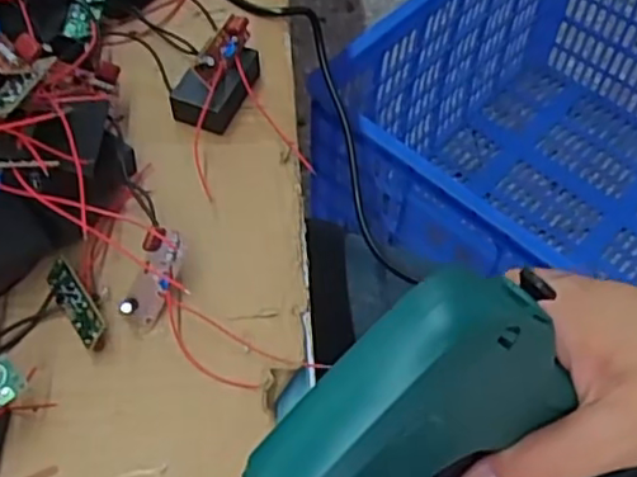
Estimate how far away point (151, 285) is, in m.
0.335
